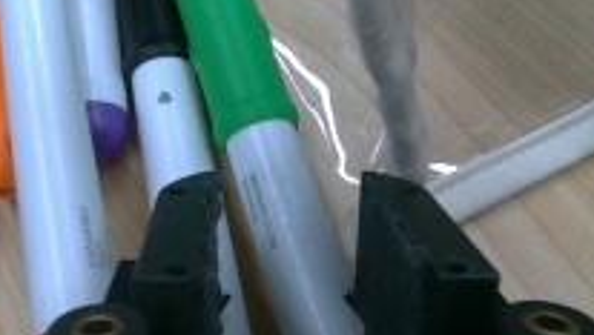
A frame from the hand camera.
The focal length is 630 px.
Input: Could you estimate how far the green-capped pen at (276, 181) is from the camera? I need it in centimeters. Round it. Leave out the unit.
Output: 10
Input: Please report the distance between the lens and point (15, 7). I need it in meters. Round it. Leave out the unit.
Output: 0.13
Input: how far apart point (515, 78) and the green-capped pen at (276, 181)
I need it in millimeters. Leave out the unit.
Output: 84
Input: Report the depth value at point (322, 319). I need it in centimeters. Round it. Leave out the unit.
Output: 9
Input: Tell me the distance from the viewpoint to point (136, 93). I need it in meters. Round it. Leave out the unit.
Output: 0.14
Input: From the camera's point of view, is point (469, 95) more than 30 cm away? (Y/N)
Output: N
